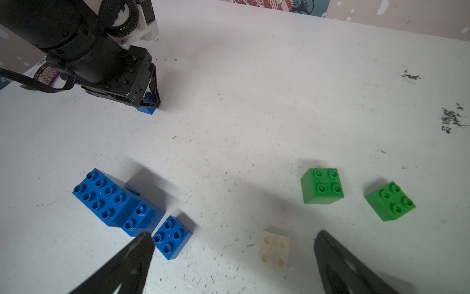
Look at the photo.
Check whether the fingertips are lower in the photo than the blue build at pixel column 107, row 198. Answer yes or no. yes
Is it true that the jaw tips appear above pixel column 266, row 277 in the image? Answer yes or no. yes
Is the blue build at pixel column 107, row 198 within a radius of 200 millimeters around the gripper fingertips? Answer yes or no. yes
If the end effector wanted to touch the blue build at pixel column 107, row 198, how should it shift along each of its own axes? left by 137 millimeters, then down by 39 millimeters, then forward by 71 millimeters
